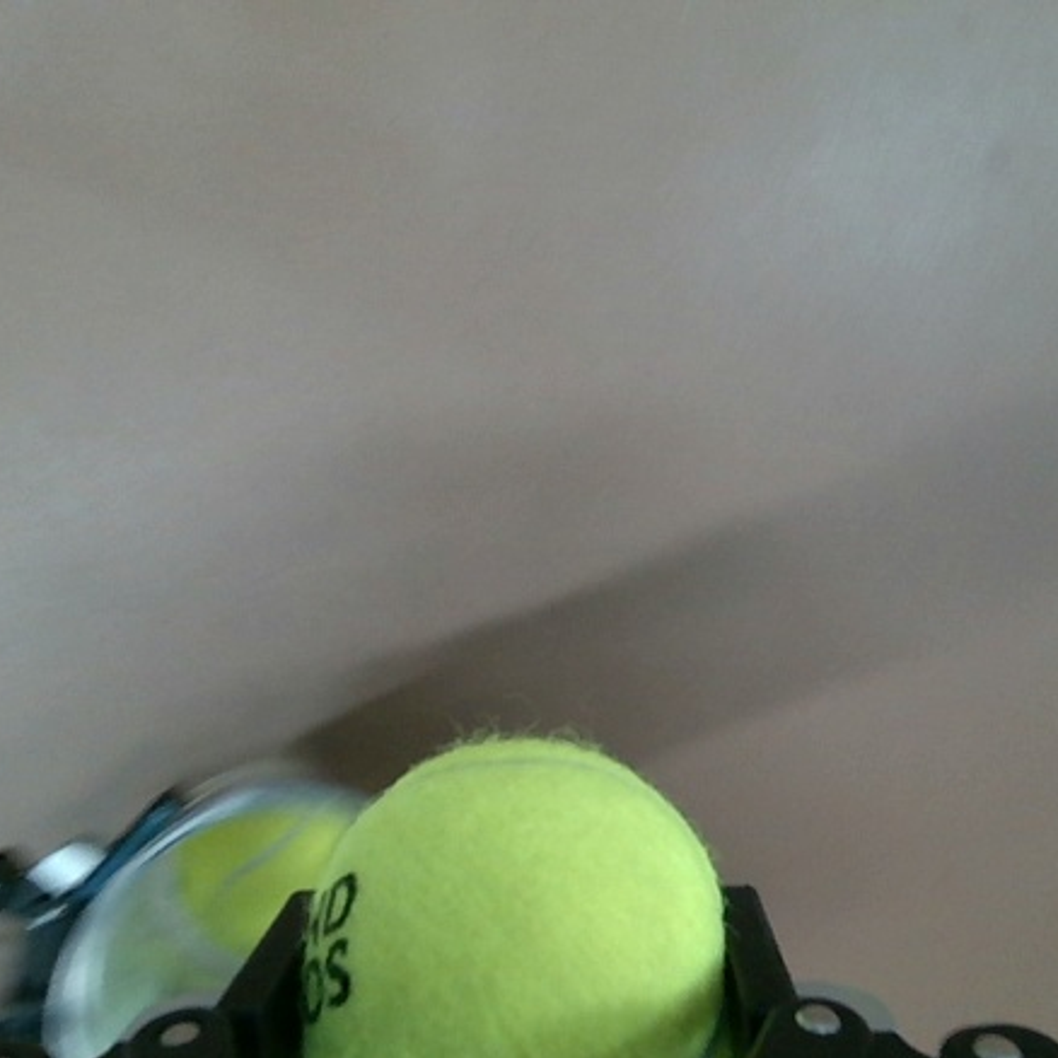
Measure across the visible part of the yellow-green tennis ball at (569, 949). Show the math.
Real size ≈ 5.8 cm
Opposite edges: (305, 949), (723, 949)
Size in pixels = 723 - 305 = 418 px
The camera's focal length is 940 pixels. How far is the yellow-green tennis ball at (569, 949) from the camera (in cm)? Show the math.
Distance from the camera = focal length * real size / size in pixels = 940 * 5.8 / 418 = 13.0 cm
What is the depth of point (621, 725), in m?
0.397
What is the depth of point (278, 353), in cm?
36.4
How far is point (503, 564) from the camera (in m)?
0.382
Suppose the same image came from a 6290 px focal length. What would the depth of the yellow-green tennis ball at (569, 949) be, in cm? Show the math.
Distance from the camera = focal length * real size / size in pixels = 6290 * 5.8 / 418 = 87.3 cm
